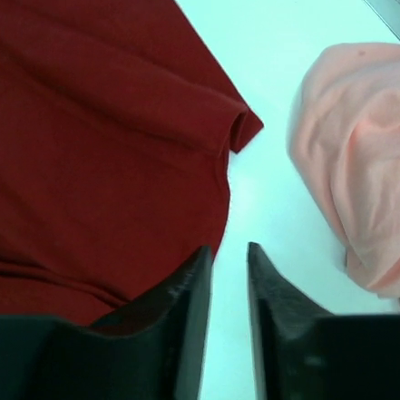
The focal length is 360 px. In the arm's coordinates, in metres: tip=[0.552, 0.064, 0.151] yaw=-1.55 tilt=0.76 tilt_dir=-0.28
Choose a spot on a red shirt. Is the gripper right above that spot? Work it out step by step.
Red shirt: at (77, 138)
Going straight down, the gripper lands at: (193, 209)
Gap right in the picture ~ -0.073 m
Gap up in the picture ~ 0.052 m
Picture right, in the arm's axes = (cos(yaw), sin(yaw)) = (cos(-1.55), sin(-1.55)) = (0.021, -1.000)
Picture up, in the arm's axes = (-sin(yaw), cos(yaw)) = (1.000, 0.021)
Move = gap right * picture right + gap up * picture up = -0.073 * (0.021, -1.000) + 0.052 * (1.000, 0.021) = (0.050, 0.074) m
New position = tip + move = (0.552, 0.064) + (0.050, 0.074) = (0.602, 0.138) m
Distance to move = sqrt(0.050**2 + 0.074**2) = 0.089 m
Lined up (within 0.02 m)? 0.089 >= 0.02, so no
